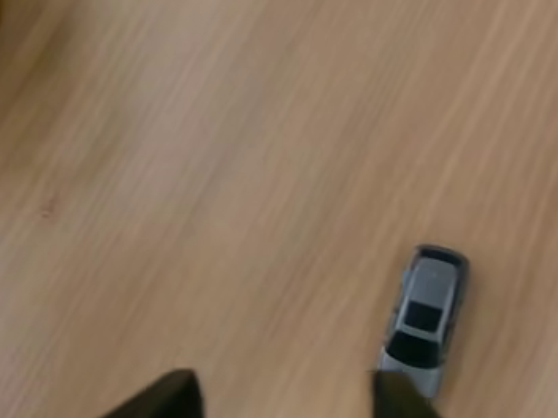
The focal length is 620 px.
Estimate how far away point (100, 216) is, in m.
0.275
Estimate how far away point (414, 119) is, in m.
0.279
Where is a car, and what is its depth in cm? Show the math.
Pixel: (435, 279)
Edges: (393, 312), (453, 327)
Size in pixels = sqrt((453 - 393)**2 + (327 - 312)**2) = 62 px
True size ~ 2.4 cm
Distance = focal length * true size / size in pixels = 620 * 2.4 / 62 = 24.0 cm
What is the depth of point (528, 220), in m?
0.271
